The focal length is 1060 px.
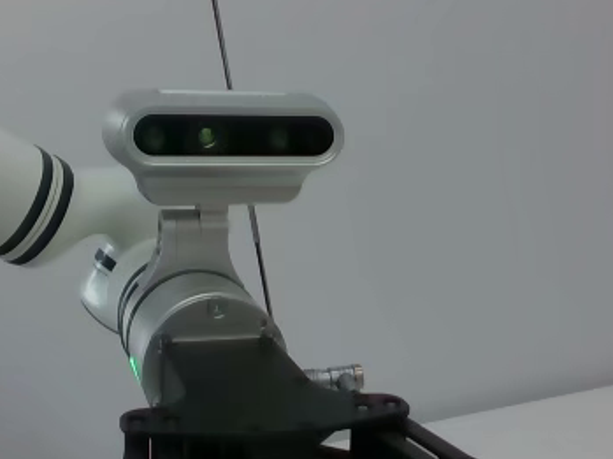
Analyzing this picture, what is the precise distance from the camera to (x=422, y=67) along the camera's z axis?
0.841m

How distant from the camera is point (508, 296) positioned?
0.870m

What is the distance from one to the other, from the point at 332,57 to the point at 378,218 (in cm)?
13.2

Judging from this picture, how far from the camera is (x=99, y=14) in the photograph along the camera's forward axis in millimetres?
800

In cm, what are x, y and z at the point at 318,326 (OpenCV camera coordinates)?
(1.0, 7.7, 84.9)

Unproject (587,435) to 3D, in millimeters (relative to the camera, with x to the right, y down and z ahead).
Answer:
(198, 145, 762)

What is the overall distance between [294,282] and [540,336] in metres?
0.208

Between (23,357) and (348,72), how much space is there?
0.335m

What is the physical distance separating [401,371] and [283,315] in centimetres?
10.7

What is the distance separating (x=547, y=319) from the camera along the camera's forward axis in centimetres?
87.6

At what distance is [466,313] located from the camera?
0.866m

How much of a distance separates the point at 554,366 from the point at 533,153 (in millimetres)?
175

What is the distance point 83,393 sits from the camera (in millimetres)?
823

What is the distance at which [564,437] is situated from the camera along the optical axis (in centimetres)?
76.5

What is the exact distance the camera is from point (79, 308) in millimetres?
817

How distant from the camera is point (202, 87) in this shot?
82.4cm

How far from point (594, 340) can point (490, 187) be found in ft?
0.505

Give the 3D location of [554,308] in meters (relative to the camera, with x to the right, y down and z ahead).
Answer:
(0.201, 0.064, 0.876)
